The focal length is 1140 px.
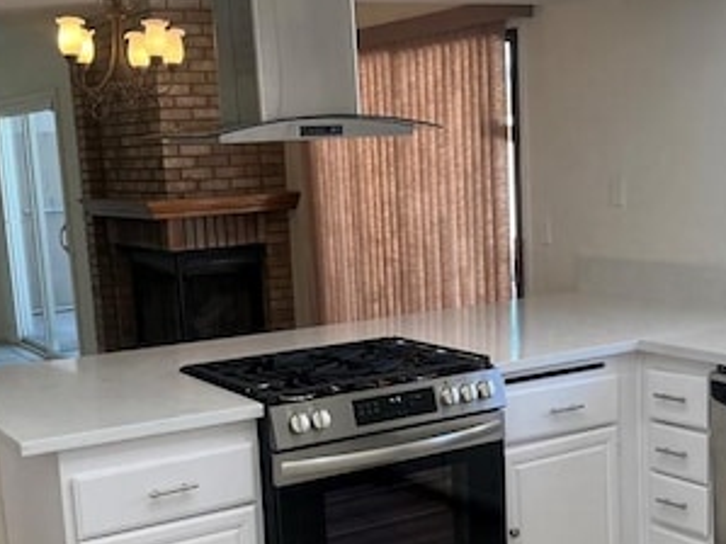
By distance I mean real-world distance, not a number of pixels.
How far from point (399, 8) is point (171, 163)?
1.40 m

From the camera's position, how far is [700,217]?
13.7ft

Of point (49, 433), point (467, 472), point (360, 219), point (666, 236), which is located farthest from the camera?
point (360, 219)

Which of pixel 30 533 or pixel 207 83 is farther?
pixel 207 83

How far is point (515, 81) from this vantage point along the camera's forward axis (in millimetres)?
4936

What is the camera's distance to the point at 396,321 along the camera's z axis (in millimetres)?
4106

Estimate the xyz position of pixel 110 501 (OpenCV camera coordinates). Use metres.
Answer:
(-0.60, 0.55, 2.71)

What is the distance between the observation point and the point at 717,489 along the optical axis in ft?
11.1

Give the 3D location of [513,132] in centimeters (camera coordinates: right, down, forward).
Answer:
(65, -60, 495)

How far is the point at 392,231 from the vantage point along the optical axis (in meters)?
5.47

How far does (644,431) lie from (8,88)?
6.39m

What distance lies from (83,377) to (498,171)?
2270 mm

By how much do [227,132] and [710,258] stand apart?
1848 mm

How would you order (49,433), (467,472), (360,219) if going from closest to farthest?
1. (49,433)
2. (467,472)
3. (360,219)

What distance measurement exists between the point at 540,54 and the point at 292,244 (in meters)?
1.93

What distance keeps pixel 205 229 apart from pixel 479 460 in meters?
3.01

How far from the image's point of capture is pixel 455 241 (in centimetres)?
515

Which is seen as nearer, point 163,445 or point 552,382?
point 163,445

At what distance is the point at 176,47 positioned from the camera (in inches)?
182

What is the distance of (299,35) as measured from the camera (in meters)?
3.46

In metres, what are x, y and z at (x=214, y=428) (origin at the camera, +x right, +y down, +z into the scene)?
(-0.37, 0.39, 2.85)

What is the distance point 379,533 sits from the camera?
3046 mm

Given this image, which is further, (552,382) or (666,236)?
(666,236)
